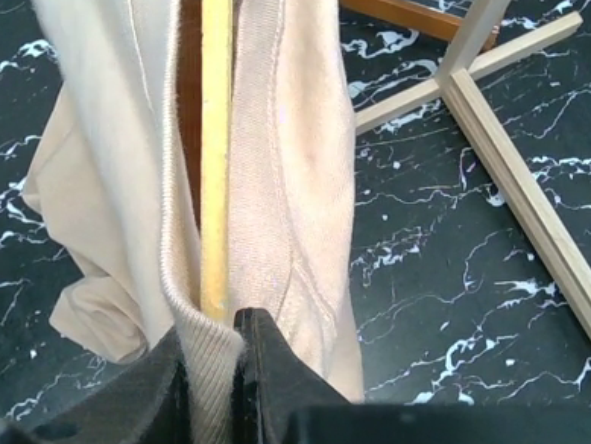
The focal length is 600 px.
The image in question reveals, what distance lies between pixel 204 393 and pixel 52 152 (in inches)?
16.55

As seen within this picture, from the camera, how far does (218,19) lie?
114 mm

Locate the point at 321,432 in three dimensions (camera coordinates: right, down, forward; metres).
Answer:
(0.002, 0.014, 0.038)

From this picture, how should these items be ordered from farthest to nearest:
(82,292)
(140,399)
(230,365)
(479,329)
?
(479,329) > (82,292) > (230,365) > (140,399)

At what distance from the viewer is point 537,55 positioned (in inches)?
22.31

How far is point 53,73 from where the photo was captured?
542 mm

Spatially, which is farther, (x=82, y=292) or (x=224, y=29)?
(x=82, y=292)

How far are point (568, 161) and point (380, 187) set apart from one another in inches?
6.61

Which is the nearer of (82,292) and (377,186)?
(82,292)

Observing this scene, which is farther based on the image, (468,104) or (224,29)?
(468,104)

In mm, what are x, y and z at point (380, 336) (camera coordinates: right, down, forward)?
(69, 95, 492)

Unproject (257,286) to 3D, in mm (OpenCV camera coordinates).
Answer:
(-9, 15, 136)

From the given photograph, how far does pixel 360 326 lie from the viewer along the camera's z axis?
495mm

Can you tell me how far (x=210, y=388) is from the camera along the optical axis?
0.354ft

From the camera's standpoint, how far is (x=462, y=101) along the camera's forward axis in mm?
517

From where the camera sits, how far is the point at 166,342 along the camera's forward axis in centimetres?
11.8

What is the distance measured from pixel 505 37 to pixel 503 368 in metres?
0.301

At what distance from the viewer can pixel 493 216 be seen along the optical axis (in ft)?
1.718

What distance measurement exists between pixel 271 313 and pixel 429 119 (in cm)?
44.0

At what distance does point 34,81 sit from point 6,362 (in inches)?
10.02

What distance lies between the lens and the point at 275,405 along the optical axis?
0.278 ft

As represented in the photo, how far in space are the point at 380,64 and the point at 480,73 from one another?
89 mm

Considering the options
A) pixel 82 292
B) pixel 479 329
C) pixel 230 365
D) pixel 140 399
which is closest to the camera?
pixel 140 399
